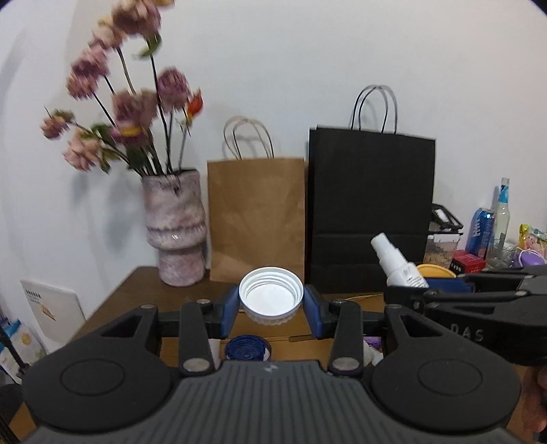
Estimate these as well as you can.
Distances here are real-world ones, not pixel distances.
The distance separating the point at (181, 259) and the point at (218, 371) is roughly 18.8 inches.
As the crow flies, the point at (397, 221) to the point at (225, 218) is 13.7 inches.
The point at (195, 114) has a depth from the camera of 12.1 inches.
